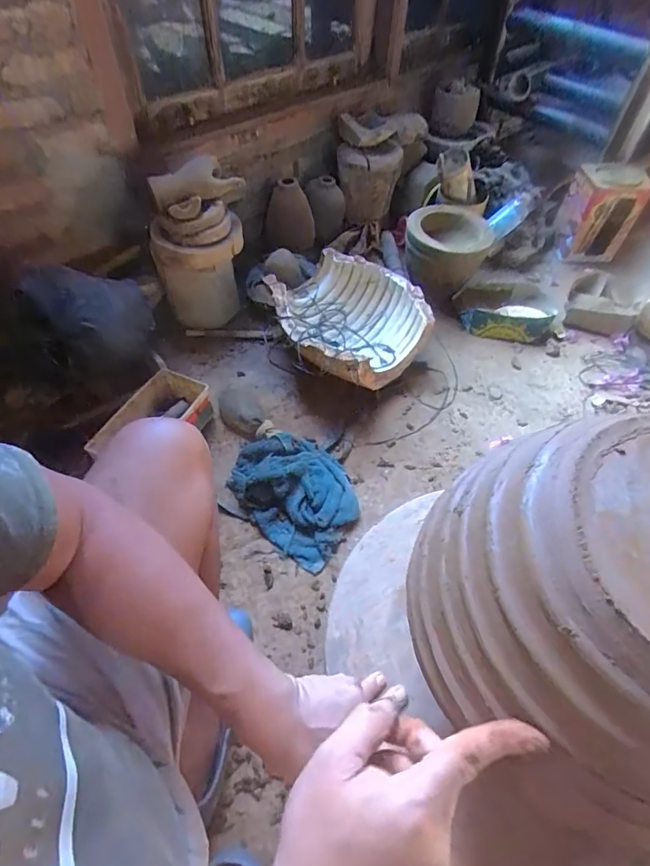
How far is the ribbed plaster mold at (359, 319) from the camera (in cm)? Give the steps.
Edge pixels: (264, 277), (418, 354)
True size ≈ 41.0 cm
Apparent size = sqrt((418 - 264)^2 + (354 - 277)^2) = 172 px
Focal length ≈ 460 px
Distance = focal length * true size / apparent size = 460 * 41.0 / 172 = 109.7 cm
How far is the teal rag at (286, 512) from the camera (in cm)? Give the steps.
Edge pixels: (241, 449), (344, 538)
True size ≈ 26.4 cm
Apparent size = sqrt((344 - 241)^2 + (538 - 449)^2) = 136 px
Distance = focal length * true size / apparent size = 460 * 26.4 / 136 = 89.3 cm
